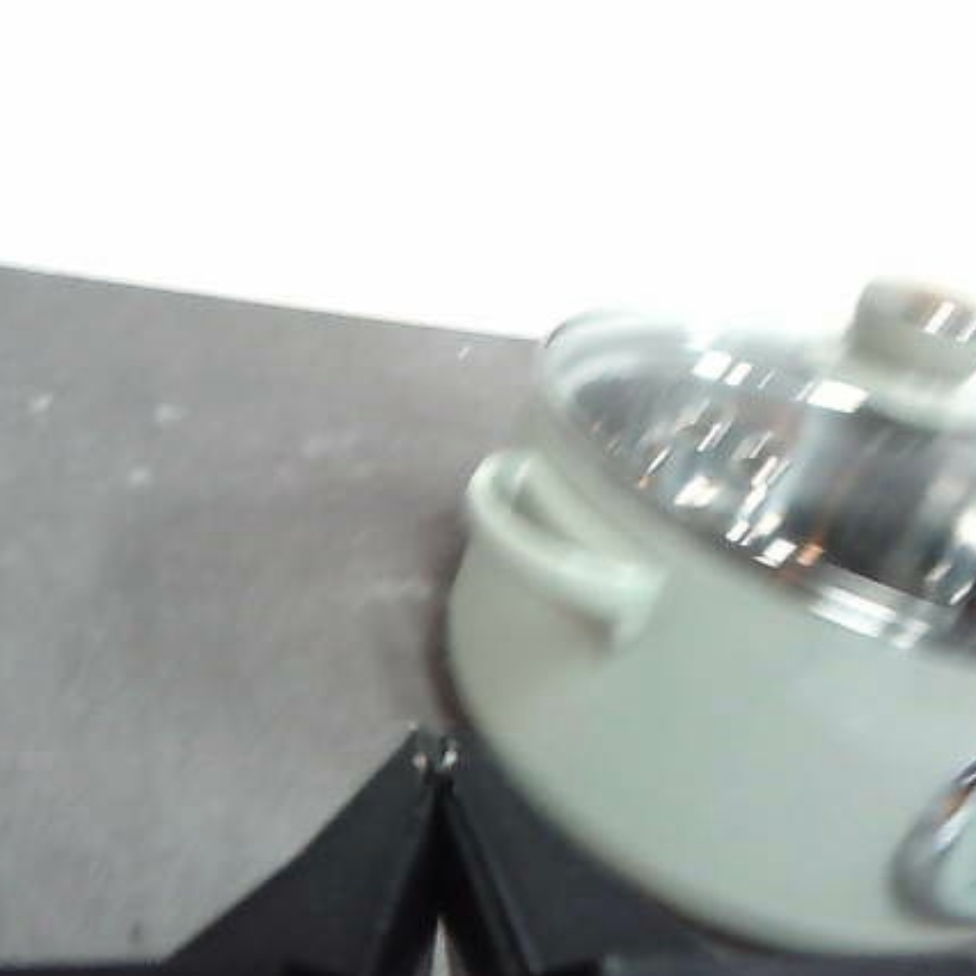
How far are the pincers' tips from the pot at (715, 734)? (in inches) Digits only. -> 7.5
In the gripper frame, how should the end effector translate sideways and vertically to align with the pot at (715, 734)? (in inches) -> right 3.2; down 3.3
